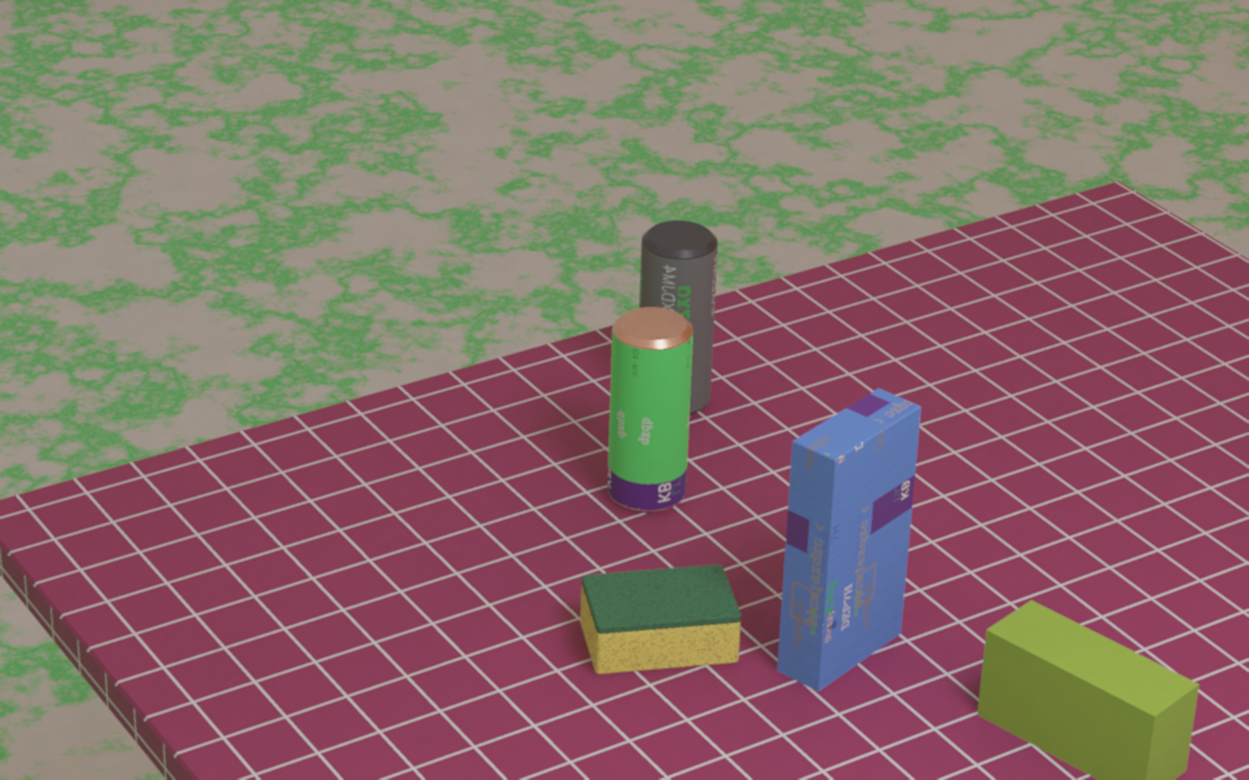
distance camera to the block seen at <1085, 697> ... 6.1 ft
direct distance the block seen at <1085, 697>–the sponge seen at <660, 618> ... 0.9 ft
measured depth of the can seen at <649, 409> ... 6.7 ft
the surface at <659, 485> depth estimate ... 6.8 ft
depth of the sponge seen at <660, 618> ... 6.3 ft
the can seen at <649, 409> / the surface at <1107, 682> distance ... 1.2 ft
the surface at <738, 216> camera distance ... 12.7 ft
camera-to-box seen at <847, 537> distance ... 6.2 ft
